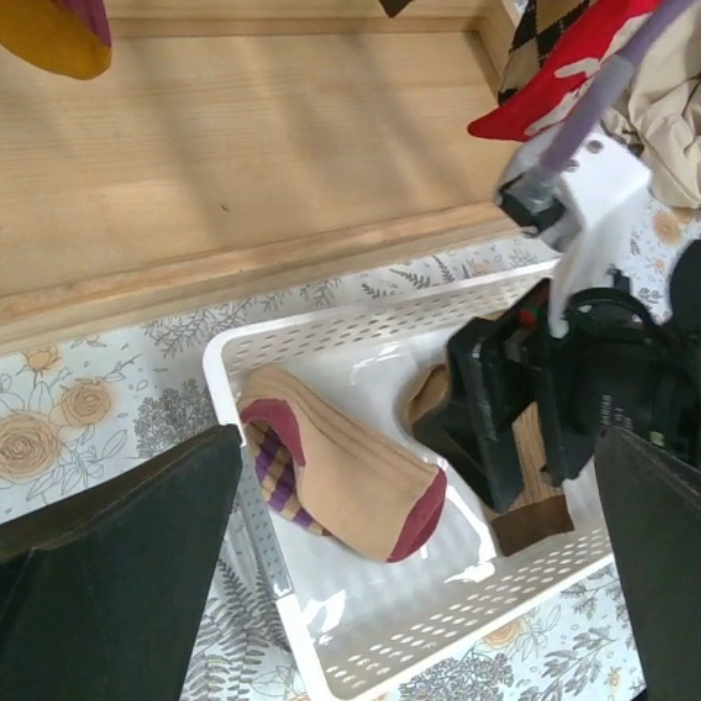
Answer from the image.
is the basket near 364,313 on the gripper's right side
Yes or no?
no
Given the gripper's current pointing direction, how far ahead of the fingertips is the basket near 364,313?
195 mm
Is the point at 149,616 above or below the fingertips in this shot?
below
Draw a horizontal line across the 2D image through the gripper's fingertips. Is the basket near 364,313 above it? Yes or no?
yes
